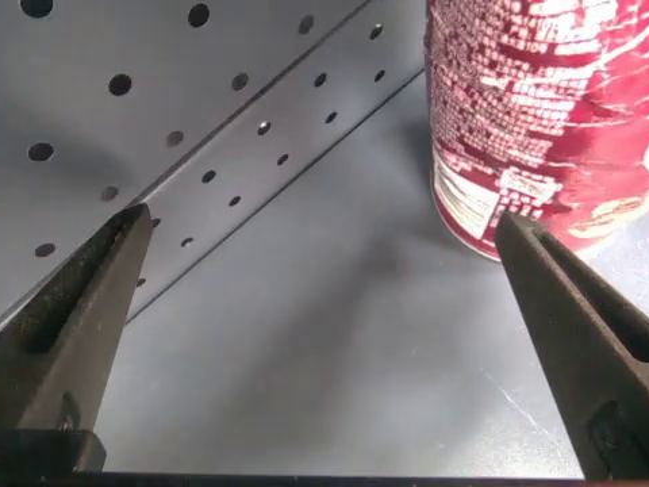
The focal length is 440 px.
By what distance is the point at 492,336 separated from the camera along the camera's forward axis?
151 mm

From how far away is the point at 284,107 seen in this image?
0.482ft

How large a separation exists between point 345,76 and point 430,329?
0.093m

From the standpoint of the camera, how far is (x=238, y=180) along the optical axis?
0.160 m

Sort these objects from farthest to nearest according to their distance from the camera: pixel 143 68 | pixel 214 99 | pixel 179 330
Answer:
pixel 179 330 > pixel 214 99 > pixel 143 68

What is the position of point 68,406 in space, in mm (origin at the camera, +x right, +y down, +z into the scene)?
(-47, 30, 77)

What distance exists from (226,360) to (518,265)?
4.09 inches

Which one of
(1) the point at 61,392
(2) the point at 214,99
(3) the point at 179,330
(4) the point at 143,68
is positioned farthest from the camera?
(3) the point at 179,330

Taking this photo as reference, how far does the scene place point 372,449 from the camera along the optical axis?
146 millimetres

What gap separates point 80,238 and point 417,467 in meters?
0.127

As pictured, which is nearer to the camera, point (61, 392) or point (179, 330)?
point (61, 392)

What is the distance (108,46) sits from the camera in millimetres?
93

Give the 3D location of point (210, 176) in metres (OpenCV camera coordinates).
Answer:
(-0.039, -0.023, 0.147)

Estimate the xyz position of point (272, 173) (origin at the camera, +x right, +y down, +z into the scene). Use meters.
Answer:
(-0.020, -0.027, 0.171)

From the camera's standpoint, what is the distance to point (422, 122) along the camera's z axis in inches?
7.11

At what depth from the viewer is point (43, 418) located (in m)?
0.068

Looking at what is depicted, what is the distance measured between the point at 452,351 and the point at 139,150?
0.384ft

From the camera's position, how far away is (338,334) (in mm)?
159

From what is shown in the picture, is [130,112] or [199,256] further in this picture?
[199,256]

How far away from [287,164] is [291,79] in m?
0.041

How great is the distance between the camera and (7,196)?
101 millimetres

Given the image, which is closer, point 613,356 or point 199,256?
point 613,356

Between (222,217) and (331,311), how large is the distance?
5.5 centimetres
